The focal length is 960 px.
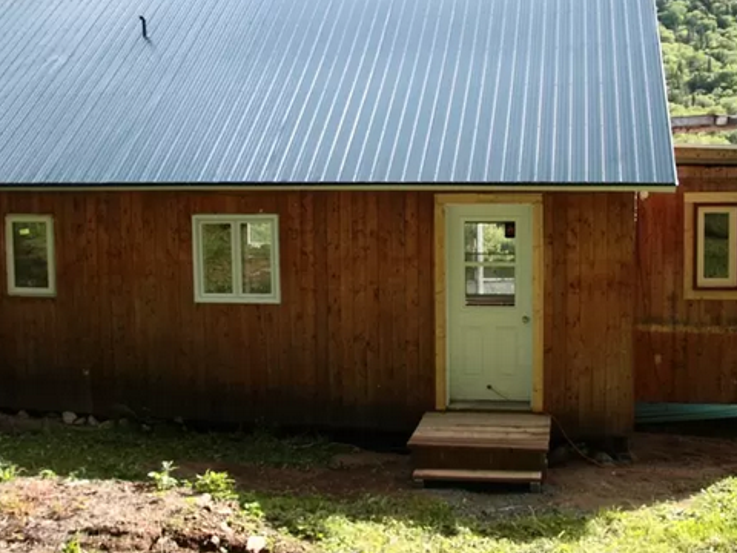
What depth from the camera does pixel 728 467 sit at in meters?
9.57

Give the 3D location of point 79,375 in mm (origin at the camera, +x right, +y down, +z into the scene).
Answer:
(-3260, 1106, 11004)

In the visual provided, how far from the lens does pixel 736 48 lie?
209 ft

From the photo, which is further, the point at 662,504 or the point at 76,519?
the point at 662,504

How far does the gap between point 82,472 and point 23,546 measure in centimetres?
224

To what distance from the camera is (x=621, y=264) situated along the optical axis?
9.52 metres

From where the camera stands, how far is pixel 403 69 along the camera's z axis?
36.1 feet

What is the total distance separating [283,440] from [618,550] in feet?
14.8

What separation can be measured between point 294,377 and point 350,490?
6.65 feet

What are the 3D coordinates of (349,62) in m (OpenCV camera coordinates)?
(-0.23, -2.56, 11.31)

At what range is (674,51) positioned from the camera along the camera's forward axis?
2466 inches

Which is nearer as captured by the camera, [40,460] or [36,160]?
[40,460]

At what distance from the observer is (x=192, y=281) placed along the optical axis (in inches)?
414

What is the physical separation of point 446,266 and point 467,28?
3402 mm

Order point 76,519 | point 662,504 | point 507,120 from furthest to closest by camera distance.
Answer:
point 507,120, point 662,504, point 76,519

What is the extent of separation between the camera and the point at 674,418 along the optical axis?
37.0ft

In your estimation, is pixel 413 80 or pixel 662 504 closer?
pixel 662 504

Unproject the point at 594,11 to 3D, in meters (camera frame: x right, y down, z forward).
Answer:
(2.77, -3.24, 11.43)

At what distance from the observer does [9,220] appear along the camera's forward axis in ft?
35.8

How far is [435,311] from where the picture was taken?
32.6 ft

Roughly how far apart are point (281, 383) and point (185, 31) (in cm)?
502

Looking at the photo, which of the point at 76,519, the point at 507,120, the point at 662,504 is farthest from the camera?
the point at 507,120

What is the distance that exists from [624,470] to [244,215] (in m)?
4.66
